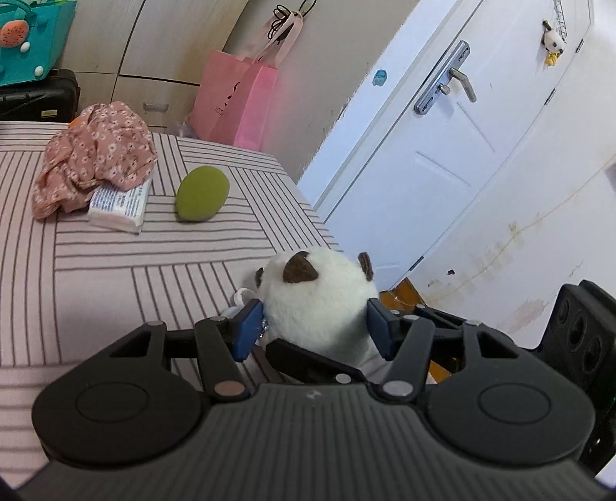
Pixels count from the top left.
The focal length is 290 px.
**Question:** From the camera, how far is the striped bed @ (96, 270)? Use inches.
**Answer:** 5.6 in

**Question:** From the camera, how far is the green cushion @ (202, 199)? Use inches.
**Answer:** 8.3 in

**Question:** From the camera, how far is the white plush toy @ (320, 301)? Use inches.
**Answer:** 5.5 in

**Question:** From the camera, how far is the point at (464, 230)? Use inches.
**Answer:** 49.0 in

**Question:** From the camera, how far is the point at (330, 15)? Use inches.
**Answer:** 20.6 in

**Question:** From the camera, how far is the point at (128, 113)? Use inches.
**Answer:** 7.1 in

